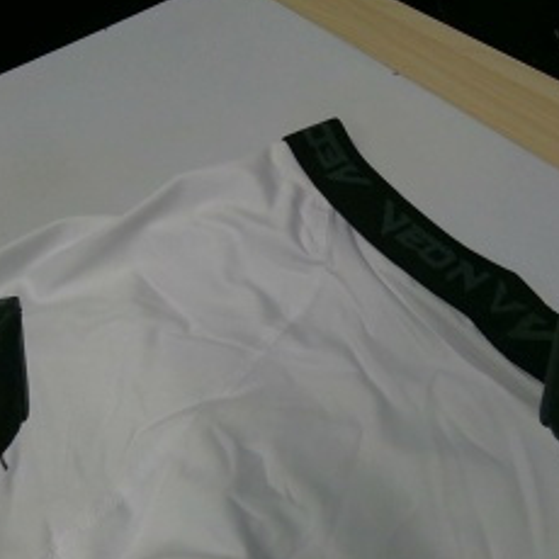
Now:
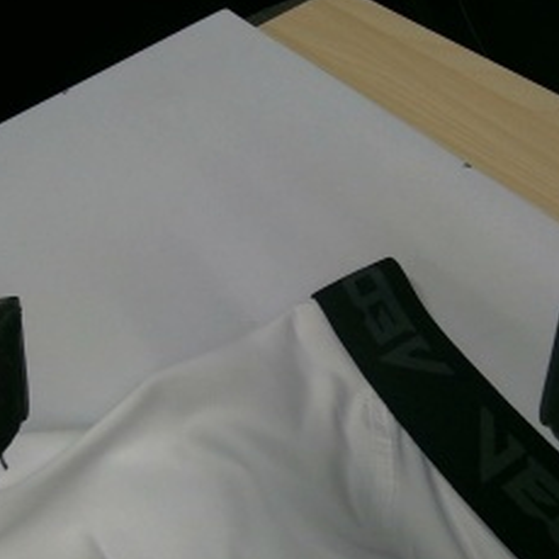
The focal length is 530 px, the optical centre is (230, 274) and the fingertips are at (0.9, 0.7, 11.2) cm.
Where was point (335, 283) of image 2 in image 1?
[298, 131]
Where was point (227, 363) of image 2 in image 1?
[225, 172]
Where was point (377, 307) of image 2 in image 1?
[325, 146]
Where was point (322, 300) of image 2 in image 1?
[289, 141]
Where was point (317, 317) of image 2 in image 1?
[285, 150]
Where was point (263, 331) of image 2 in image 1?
[249, 156]
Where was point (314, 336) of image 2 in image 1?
[283, 161]
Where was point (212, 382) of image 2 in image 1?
[215, 184]
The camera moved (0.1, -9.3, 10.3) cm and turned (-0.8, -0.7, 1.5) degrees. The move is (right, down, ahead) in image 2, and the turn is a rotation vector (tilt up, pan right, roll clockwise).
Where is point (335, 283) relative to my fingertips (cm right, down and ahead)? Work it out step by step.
In image 1: (298, 131)
Lens distortion: small
Without the rotation = (298, 131) rotated by (0.8, 0.7, -1.5) degrees = (301, 121)
Disparity in y = 121 - 283 = -162 px
Pixels from centre = 121 - 274 = -153 px
Depth = (focal length × move down - pixels from centre × move ahead) / disparity = (530 × (-9.3) - (-153) × 10.3) / (-162) = (-4929 - (-1575.9)) / (-162) = -3353.1 / (-162) = 20.7 cm
Right of the camera = (x - centre x) × depth / focal length = (335 - 230) × 20.7 / 530 = 4.1 cm
Down from the camera = (y - centre y) × depth / focal length = (283 - 274) × 20.7 / 530 = 0.4 cm
Offset = (right, down, depth) - fingertips = (4.1, 0.4, 20.7) - (0.9, 0.7, 11.2) = (3.2, -0.3, 9.5) cm
Is that point where the fingertips would close? no
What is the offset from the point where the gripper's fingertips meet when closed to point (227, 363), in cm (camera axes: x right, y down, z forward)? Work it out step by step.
In image 1: (225, 172)
Lens distortion: small
Without the rotation = (225, 172) rotated by (0.8, 0.7, -1.5) degrees = (229, 164)
Disparity in y = 164 - 363 = -199 px
Pixels from centre = 164 - 274 = -110 px
Depth = (focal length × move down - pixels from centre × move ahead) / disparity = (530 × (-9.3) - (-110) × 10.3) / (-199) = (-4929 - (-1133)) / (-199) = -3796 / (-199) = 19.1 cm
Right of the camera = (x - centre x) × depth / focal length = (227 - 230) × 19.1 / 530 = -0.1 cm
Down from the camera = (y - centre y) × depth / focal length = (363 - 274) × 19.1 / 530 = 3.2 cm
Offset = (right, down, depth) - fingertips = (-0.1, 3.2, 19.1) - (0.9, 0.7, 11.2) = (-1.0, 2.5, 7.9) cm
Is that point where the fingertips would close? no
